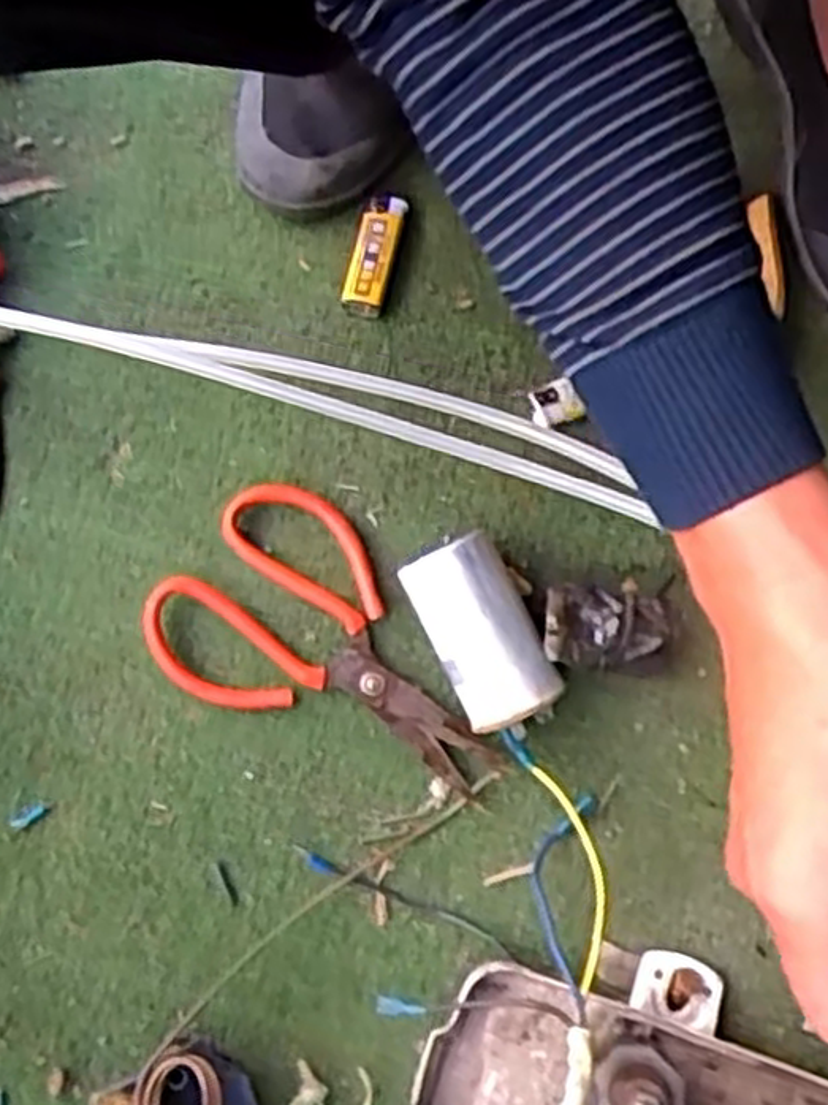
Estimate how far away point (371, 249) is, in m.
0.609
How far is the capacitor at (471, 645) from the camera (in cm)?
53.6
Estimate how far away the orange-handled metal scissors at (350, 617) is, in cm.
54.7
